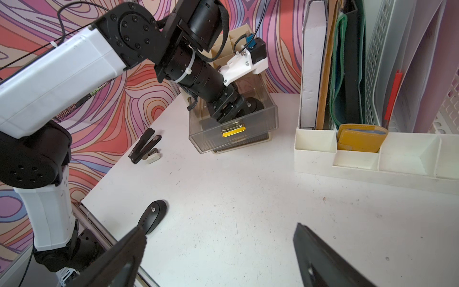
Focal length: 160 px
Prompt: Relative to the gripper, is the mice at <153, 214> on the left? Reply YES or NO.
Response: YES

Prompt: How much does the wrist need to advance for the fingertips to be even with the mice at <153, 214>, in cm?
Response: 27.0

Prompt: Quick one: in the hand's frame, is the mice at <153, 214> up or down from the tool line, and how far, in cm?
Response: 29.7 down

